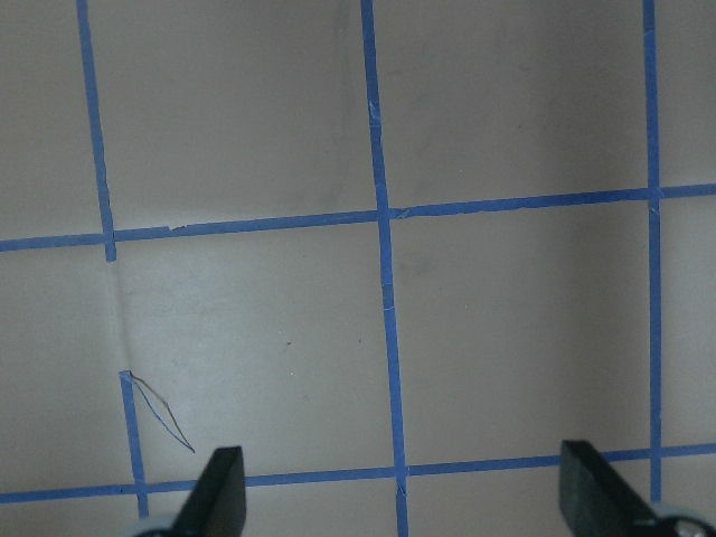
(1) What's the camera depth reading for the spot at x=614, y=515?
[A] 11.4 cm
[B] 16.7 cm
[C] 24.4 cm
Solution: A
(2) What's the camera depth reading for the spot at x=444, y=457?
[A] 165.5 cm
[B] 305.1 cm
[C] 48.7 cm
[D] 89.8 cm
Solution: C
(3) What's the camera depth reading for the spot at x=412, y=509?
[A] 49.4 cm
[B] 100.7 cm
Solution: A
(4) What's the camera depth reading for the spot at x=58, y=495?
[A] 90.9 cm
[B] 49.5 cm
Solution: B
